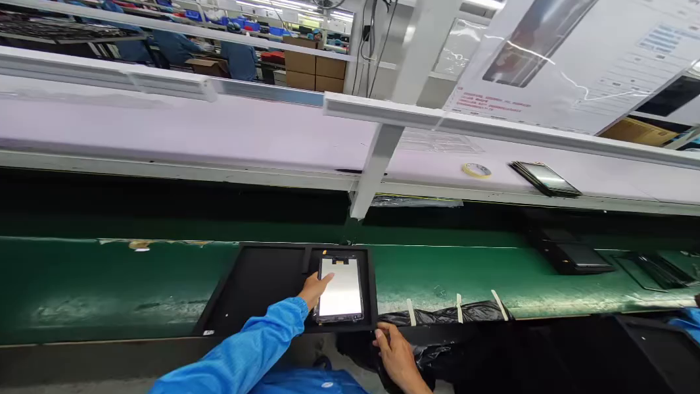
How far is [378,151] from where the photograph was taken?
0.379 m

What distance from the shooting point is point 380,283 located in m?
0.767

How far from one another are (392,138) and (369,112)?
0.308 ft

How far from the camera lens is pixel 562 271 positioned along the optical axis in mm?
889

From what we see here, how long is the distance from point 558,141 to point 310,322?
0.716 m

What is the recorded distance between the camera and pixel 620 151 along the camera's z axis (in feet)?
1.055

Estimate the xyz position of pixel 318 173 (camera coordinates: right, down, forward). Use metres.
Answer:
(-0.071, -0.072, 0.473)

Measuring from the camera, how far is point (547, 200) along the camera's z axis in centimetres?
57.8

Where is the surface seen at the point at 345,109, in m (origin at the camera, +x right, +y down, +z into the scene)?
(-0.006, -0.156, 0.270)

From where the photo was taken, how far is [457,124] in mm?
284

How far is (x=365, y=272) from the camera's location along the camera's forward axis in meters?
0.678

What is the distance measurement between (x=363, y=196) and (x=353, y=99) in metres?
0.304

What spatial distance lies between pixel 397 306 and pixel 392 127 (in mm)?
760

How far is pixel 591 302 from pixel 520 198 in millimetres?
859

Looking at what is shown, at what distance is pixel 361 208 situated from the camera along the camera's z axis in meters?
0.555

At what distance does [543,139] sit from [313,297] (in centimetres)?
63.8

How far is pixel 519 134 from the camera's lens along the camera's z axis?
298mm

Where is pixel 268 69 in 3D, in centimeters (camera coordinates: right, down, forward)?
(-226.1, -471.3, 569.2)
